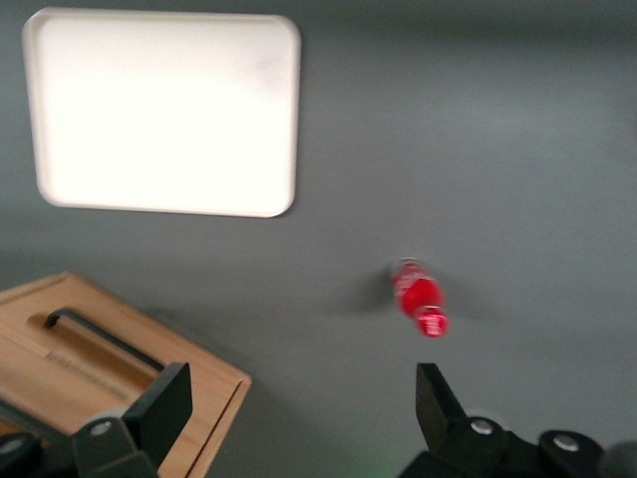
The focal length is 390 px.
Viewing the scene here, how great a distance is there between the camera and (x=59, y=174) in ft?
1.921

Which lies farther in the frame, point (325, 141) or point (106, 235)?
point (106, 235)

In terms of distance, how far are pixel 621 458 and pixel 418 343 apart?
1.643 ft

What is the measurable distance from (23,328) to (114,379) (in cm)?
13.1

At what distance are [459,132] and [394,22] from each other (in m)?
0.174

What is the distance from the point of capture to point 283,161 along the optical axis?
1.834 feet

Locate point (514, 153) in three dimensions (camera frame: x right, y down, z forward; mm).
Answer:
(269, -121, 537)

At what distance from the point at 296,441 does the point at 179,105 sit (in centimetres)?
57.1

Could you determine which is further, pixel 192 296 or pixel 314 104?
pixel 192 296

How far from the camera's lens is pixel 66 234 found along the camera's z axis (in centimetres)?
60.6

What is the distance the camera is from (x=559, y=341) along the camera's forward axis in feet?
1.915

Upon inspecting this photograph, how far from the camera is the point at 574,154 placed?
53.1cm

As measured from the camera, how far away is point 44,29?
0.547 metres

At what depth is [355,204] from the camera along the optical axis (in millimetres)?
565

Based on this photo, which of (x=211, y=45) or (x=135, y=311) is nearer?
(x=211, y=45)

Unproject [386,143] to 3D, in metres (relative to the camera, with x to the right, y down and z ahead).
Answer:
(0.090, -0.136, 0.546)

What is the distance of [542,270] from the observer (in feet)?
1.853

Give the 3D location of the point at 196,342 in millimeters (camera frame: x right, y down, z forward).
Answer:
(-207, 168, 627)

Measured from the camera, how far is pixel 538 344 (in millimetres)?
587

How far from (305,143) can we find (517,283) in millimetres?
376

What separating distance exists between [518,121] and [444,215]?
16.2cm
